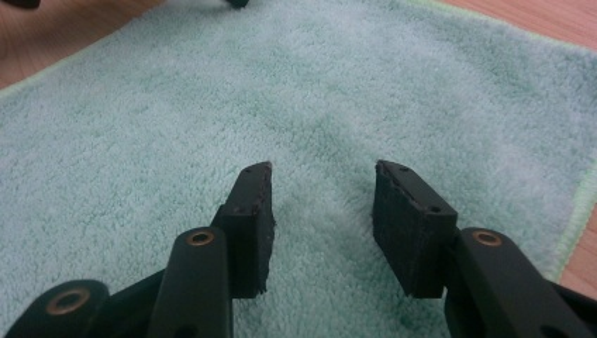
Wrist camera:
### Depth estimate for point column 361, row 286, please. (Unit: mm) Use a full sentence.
In this image, the depth of point column 361, row 286 is roughly 89 millimetres.

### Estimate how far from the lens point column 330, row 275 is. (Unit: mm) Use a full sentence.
Relative to the camera, point column 330, row 275 sits at a depth of 103 millimetres.

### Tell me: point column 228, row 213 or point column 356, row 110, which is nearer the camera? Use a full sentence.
In the depth comparison of point column 228, row 213 and point column 356, row 110, the closer one is point column 228, row 213.

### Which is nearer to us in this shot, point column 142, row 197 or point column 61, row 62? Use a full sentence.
Of point column 142, row 197 and point column 61, row 62, the camera is closer to point column 142, row 197.

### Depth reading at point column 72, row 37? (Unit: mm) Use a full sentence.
From where the picture was taken, point column 72, row 37 is about 205 millimetres away.

